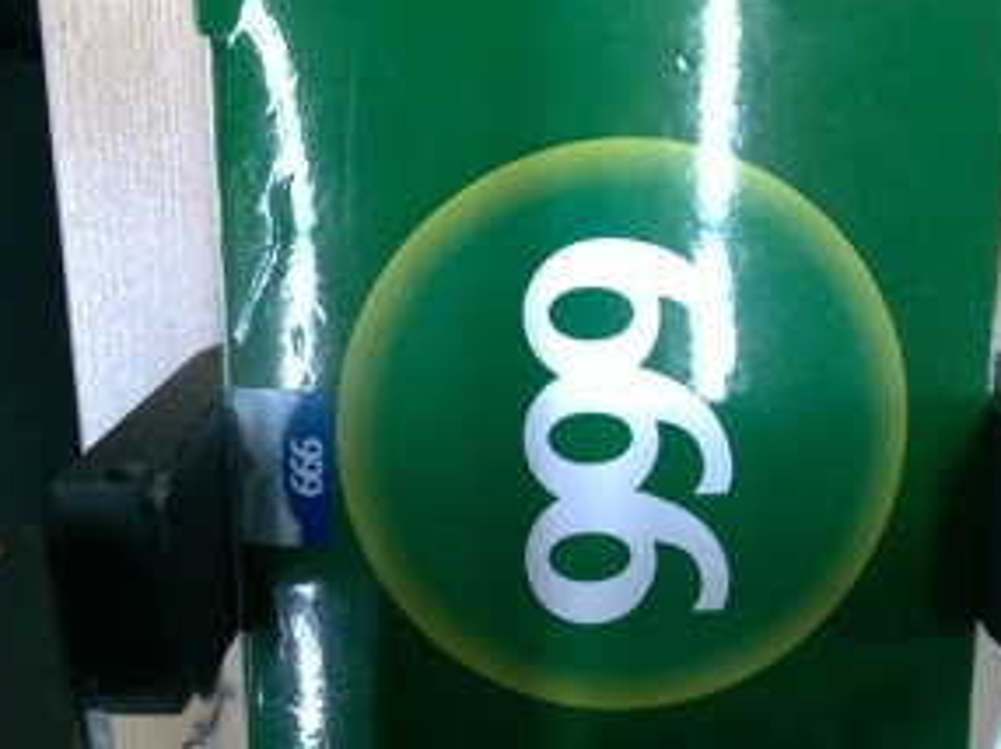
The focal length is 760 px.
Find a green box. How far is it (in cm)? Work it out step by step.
Location: (610, 187)
Edges: (229, 353), (992, 359)
Size in the image = sqrt((992 - 229)^2 + (359 - 353)^2) = 763 px
True size: about 7.5 cm
Depth = focal length * true size / size in the image = 760 * 7.5 / 763 = 7.5 cm
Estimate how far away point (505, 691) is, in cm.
7.8
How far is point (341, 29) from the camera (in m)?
0.069
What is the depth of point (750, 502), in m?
0.076
